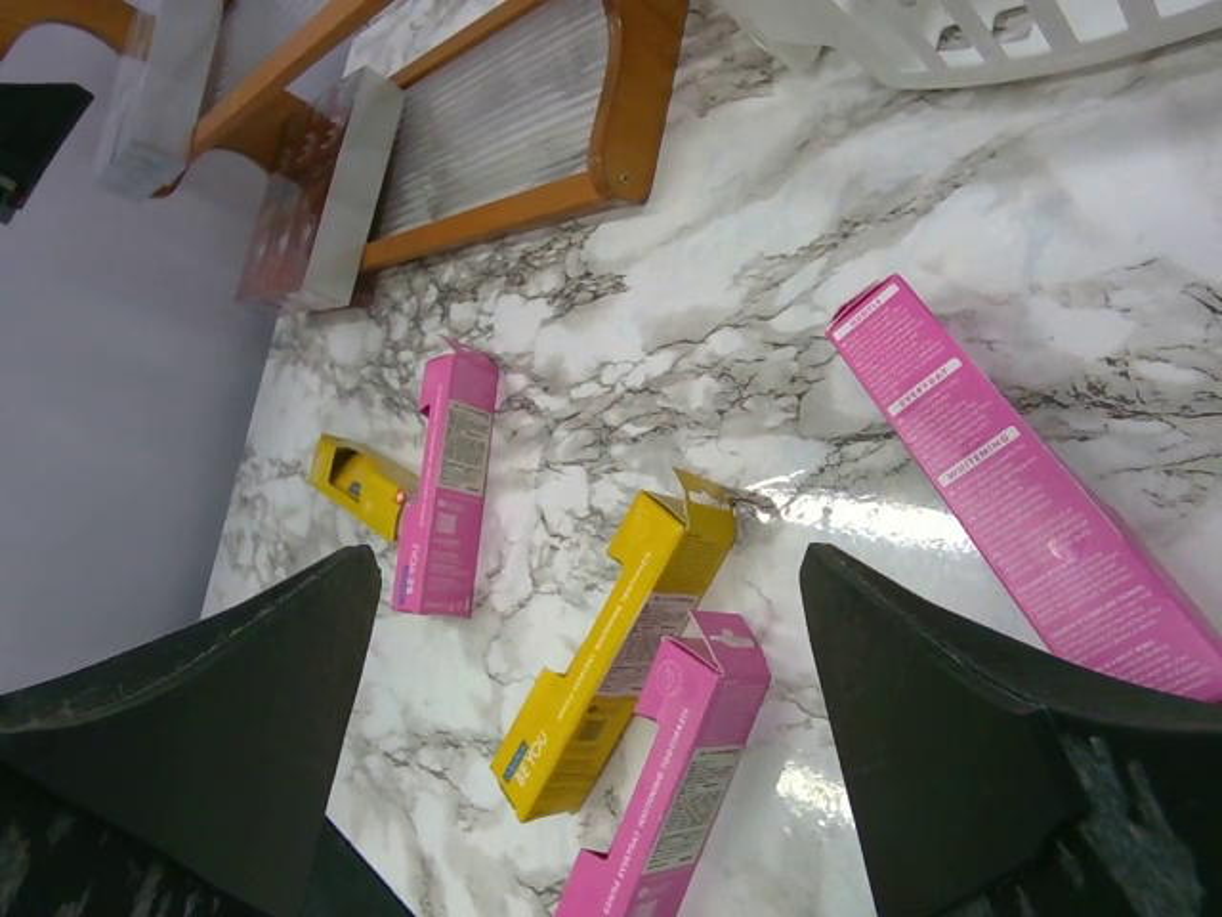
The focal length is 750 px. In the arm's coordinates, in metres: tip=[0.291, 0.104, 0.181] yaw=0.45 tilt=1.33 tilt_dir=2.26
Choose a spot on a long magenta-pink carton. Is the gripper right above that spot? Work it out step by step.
Long magenta-pink carton: pixel (443, 516)
Where the gripper would land: (929, 635)
Error right in the image ~ -0.263 m
Error up in the image ~ 0.094 m
Image right, in the arm's axes = (cos(yaw), sin(yaw)) = (cos(0.45), sin(0.45)) = (0.900, 0.435)
Image up, in the arm's axes = (-sin(yaw), cos(yaw)) = (-0.435, 0.900)
Move = error right * image right + error up * image up = -0.263 * (0.900, 0.435) + 0.094 * (-0.435, 0.900) = (-0.278, -0.030) m
New position = tip + move = (0.291, 0.104) + (-0.278, -0.030) = (0.013, 0.074) m
Length of the move = sqrt((-0.278)**2 + (-0.030)**2) = 0.280 m
Lined up (within 0.02 m)? 0.280 >= 0.02, so no
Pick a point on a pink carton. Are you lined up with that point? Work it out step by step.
Pink carton: pixel (1096, 597)
Where the gripper would land: (929, 635)
Error right in the image ~ 0.061 m
Error up in the image ~ 0.000 m
Image right, in the arm's axes = (cos(yaw), sin(yaw)) = (cos(0.45), sin(0.45)) = (0.900, 0.435)
Image up, in the arm's axes = (-sin(yaw), cos(yaw)) = (-0.435, 0.900)
Move = error right * image right + error up * image up = 0.061 * (0.900, 0.435) + 0.000 * (-0.435, 0.900) = (0.055, 0.027) m
New position = tip + move = (0.291, 0.104) + (0.055, 0.027) = (0.346, 0.131) m
Length of the move = sqrt(0.055**2 + 0.027**2) = 0.061 m
Lined up (within 0.02 m)? 0.061 >= 0.02, so no
